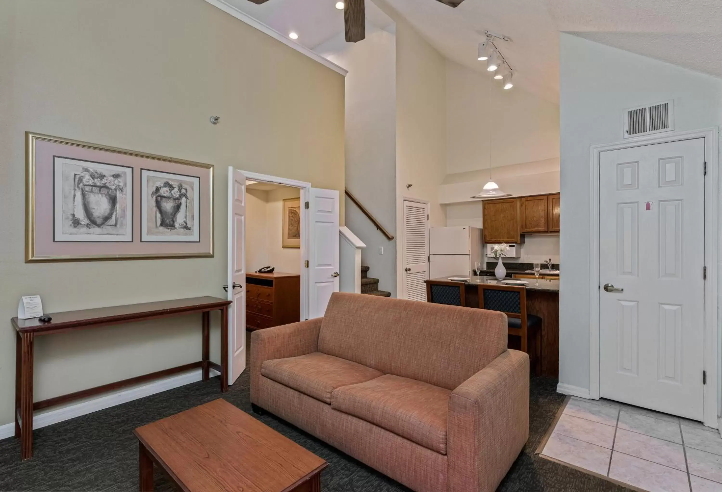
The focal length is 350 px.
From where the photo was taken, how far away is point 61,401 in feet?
8.48

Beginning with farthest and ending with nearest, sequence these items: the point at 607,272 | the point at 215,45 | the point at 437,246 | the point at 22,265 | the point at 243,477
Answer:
1. the point at 437,246
2. the point at 215,45
3. the point at 607,272
4. the point at 22,265
5. the point at 243,477

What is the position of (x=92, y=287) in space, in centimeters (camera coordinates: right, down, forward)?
(-214, 33, 277)

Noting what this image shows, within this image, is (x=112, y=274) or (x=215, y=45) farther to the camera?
(x=215, y=45)

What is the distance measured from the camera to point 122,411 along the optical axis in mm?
2781

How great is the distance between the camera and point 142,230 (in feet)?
10.00

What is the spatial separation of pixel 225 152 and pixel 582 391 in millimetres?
4103

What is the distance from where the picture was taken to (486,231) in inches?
251

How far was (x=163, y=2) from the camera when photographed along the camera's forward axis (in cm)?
315

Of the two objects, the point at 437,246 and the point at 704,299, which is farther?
the point at 437,246

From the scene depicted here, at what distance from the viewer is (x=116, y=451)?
221cm

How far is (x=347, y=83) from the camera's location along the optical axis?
21.1 ft

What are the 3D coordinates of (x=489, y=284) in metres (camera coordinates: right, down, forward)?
(1.29, 0.39, 3.49)

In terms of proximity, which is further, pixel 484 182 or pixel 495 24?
pixel 484 182

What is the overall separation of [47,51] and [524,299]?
4.37 meters

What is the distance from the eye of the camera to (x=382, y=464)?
6.19 feet

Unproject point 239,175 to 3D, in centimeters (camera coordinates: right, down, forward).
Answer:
(-126, -74, 360)

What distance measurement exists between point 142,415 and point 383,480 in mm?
1975

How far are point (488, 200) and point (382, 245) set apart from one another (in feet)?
7.23

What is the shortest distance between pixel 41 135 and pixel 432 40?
5.90 metres

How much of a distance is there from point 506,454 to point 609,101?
2904 mm

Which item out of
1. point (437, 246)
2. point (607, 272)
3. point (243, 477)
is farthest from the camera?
point (437, 246)

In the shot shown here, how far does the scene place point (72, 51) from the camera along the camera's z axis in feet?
8.72
